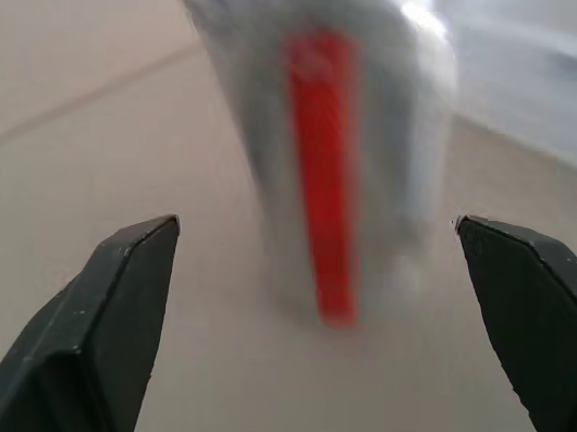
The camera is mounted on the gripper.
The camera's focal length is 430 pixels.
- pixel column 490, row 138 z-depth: 17.9 cm.
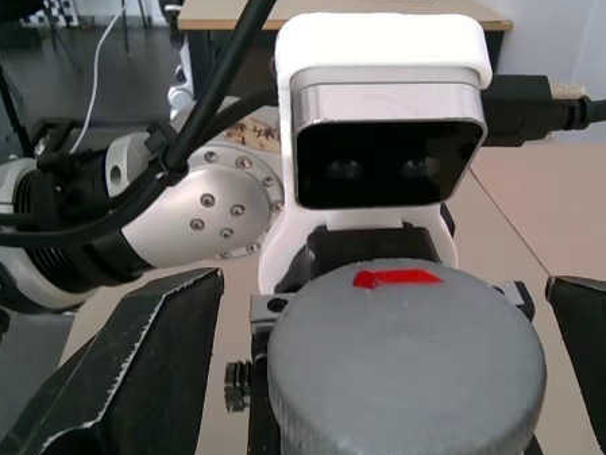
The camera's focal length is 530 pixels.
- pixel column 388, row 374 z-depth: 8.1 cm.
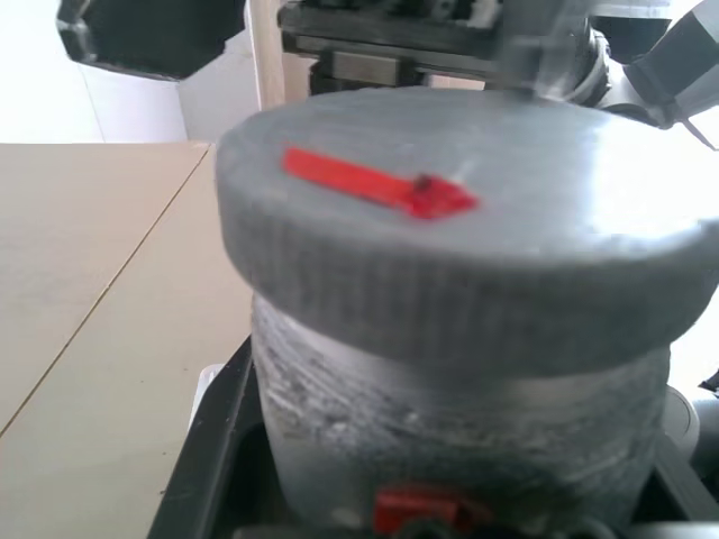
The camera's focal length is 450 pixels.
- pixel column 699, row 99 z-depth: 26.6 cm.
